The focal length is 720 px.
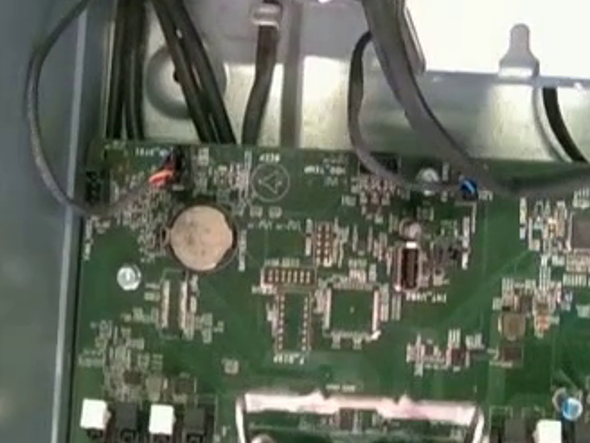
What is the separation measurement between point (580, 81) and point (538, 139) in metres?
0.092

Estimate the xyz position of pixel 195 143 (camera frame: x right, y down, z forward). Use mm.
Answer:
(-34, -27, 249)

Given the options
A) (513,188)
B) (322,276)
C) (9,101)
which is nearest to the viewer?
(9,101)

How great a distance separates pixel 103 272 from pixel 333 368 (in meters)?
0.080

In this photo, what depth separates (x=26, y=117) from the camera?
0.637 feet

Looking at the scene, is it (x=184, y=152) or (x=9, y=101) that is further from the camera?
(x=184, y=152)

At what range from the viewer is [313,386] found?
0.753 ft

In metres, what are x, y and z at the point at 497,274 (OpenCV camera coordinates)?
(0.064, 0.017, 0.226)

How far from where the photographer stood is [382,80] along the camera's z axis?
0.242m

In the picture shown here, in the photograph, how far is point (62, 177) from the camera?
0.219 meters

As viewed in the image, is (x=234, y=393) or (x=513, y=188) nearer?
(x=513, y=188)

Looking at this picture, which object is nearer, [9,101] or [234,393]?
[9,101]

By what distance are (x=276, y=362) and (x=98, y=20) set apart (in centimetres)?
12.8

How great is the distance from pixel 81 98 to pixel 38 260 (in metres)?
0.055

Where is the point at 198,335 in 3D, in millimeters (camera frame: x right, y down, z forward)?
(-31, 37, 232)

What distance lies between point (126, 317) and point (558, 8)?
0.159m

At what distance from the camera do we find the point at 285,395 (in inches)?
9.05

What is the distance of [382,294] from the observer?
0.228 m

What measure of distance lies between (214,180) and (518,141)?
0.103 meters

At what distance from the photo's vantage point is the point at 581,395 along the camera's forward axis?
0.224 meters

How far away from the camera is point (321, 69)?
0.802ft

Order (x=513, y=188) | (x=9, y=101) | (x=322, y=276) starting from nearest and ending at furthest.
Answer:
(x=9, y=101)
(x=513, y=188)
(x=322, y=276)

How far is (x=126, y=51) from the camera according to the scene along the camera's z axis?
9.78 inches
